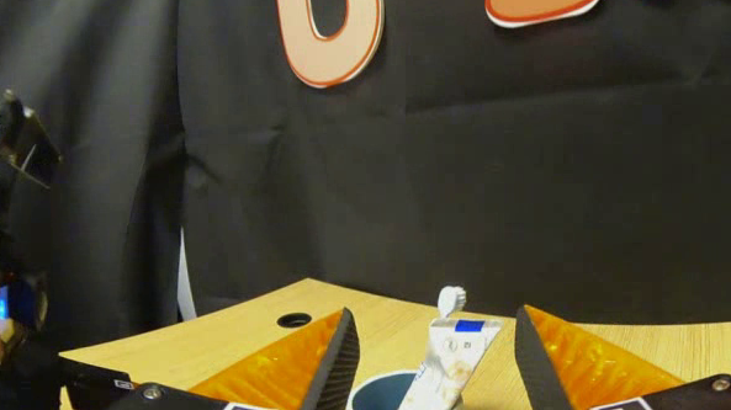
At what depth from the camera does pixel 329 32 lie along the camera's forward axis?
1.665ft

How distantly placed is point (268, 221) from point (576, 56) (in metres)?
0.614

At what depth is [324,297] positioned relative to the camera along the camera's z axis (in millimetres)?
613

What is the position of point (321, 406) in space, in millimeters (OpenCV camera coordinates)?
(-15, 65, 98)

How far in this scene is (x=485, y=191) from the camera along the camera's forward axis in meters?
0.404

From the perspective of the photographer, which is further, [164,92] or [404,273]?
[164,92]

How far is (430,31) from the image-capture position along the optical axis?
0.382 meters

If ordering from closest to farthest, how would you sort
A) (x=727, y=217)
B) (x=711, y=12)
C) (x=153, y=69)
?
(x=711, y=12), (x=727, y=217), (x=153, y=69)

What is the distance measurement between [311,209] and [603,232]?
1.482 ft

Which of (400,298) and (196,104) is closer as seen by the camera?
(400,298)

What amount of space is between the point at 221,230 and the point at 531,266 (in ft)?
2.036

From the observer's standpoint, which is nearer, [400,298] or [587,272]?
[587,272]

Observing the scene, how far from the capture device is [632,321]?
1.070 feet

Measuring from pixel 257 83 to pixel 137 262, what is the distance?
1.629 feet

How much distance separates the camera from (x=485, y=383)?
12.61 inches

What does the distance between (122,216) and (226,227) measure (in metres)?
0.232

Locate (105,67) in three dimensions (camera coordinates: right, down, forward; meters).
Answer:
(-0.571, -0.292, 0.659)

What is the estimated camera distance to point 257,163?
0.722m

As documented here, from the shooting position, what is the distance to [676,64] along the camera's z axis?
217 mm

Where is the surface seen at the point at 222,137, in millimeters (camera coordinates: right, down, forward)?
(-286, -140, 738)

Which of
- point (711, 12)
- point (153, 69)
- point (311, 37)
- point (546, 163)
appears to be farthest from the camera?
point (153, 69)

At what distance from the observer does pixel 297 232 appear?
27.34 inches

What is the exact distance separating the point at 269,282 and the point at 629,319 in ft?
2.067
